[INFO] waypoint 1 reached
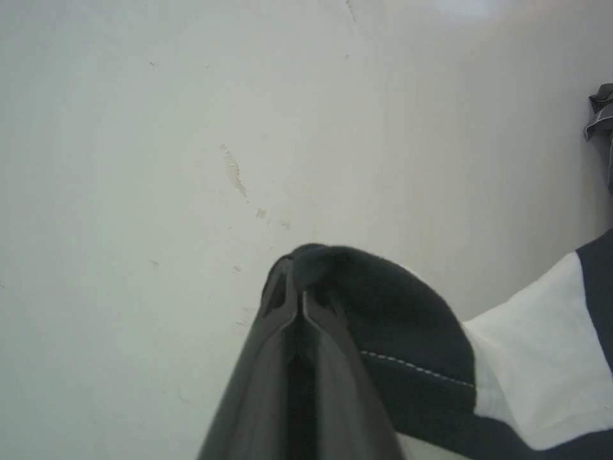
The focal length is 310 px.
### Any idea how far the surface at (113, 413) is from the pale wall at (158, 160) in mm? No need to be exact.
Close to 387mm.

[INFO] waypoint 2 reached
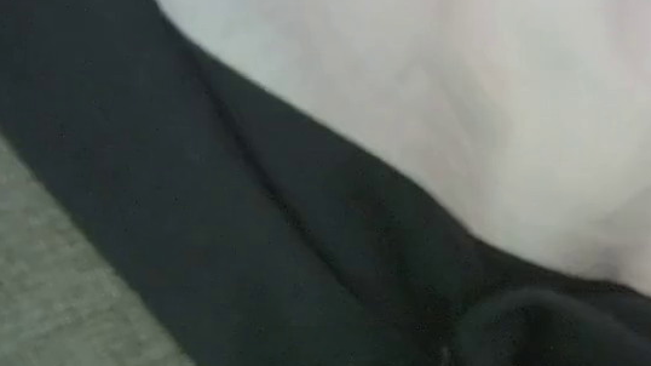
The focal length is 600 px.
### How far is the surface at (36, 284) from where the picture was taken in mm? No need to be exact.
96mm, roughly.

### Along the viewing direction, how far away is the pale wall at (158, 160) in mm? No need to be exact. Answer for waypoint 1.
I'd estimate 499mm.

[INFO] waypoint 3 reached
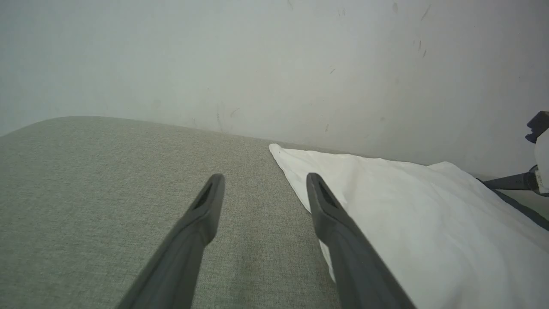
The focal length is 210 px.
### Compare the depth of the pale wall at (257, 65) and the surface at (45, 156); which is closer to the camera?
The surface at (45, 156) is the nearer one.

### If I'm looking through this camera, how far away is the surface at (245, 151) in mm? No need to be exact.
Roughly 315mm.

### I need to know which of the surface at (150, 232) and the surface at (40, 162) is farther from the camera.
That would be the surface at (40, 162).

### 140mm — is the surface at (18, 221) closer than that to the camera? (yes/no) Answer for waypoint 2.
Yes

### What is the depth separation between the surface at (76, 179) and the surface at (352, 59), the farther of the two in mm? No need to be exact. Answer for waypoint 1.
151mm.

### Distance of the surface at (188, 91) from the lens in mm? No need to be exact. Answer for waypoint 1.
Looks like 522mm.

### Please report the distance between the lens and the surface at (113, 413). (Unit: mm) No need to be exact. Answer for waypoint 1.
I'd estimate 466mm.

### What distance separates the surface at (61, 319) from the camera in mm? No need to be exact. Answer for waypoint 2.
Its depth is about 95mm.

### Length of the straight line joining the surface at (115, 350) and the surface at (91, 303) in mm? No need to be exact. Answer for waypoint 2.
Approximately 8mm.

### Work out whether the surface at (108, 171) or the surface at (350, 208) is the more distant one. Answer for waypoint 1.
the surface at (350, 208)

